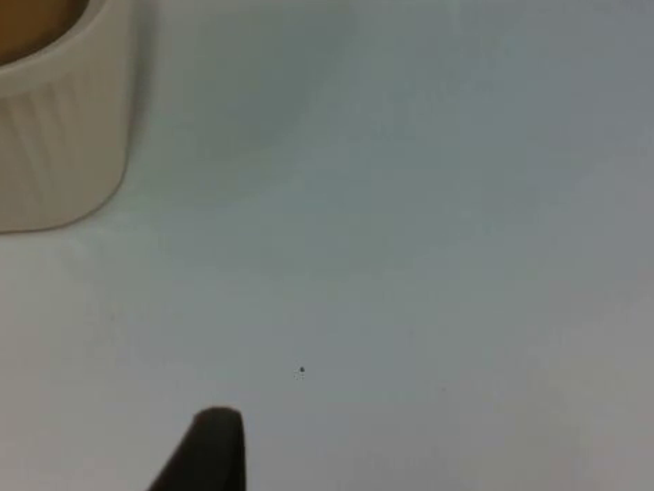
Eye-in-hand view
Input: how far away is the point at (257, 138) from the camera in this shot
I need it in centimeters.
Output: I'd say 56.1 cm.
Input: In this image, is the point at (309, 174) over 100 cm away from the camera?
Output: no
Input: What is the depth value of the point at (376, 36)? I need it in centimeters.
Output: Close to 63.6 cm.
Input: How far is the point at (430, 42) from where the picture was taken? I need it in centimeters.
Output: 63.2 cm or so.
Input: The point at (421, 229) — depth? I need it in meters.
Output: That's 0.509 m.
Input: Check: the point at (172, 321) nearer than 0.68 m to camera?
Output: yes
